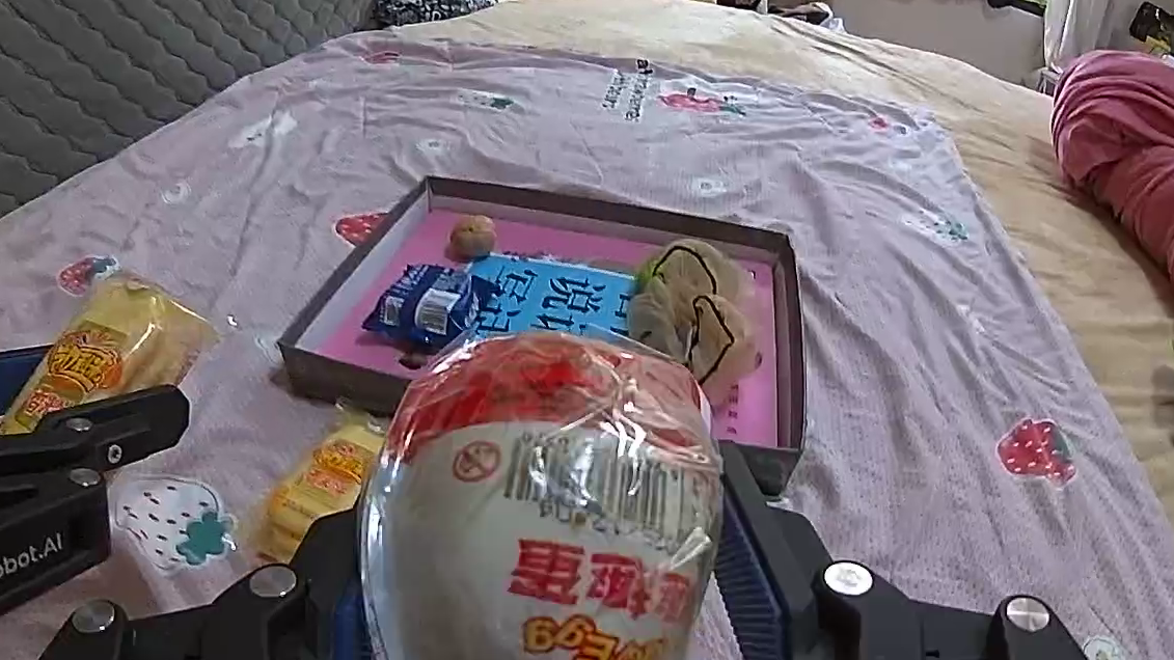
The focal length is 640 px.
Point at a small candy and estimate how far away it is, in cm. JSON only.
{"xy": [433, 303], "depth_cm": 39.6}
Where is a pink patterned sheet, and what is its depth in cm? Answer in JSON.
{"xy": [970, 463], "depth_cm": 32.1}
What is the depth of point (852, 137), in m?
0.733
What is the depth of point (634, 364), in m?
0.099
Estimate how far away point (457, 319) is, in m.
0.396
